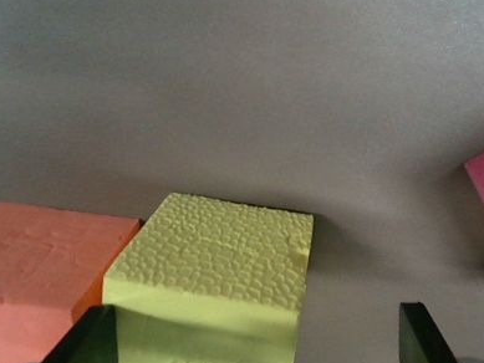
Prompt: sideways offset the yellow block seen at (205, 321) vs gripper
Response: 1.3 cm to the left

